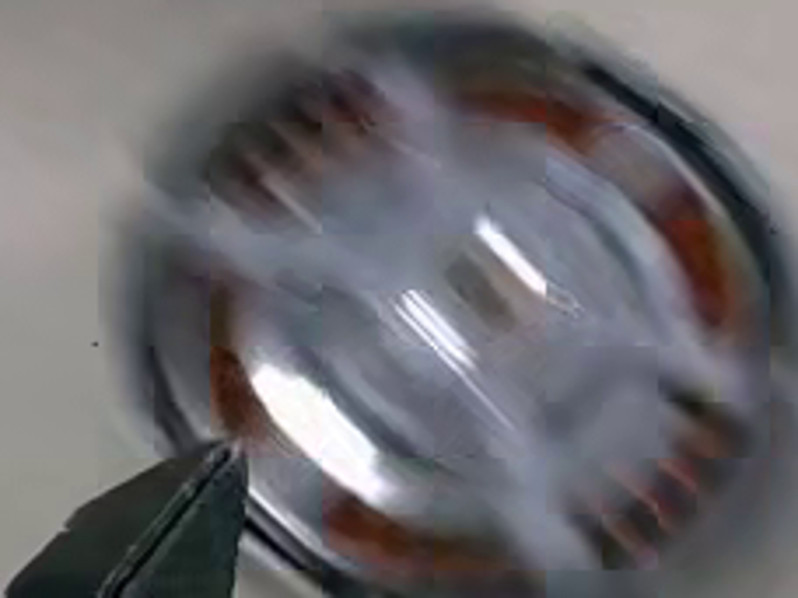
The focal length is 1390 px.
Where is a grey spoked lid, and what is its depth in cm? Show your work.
Position in the image: (463, 246)
Edges: (253, 79), (680, 551)
Size in pixels = √((680 - 253)² + (551 - 79)²) = 636 px
Real size ≈ 7.3 cm
Depth = focal length · real size / size in pixels = 1390 · 7.3 / 636 = 16.0 cm
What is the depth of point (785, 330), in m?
0.150
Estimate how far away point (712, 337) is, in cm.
15.0
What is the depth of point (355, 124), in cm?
16.0
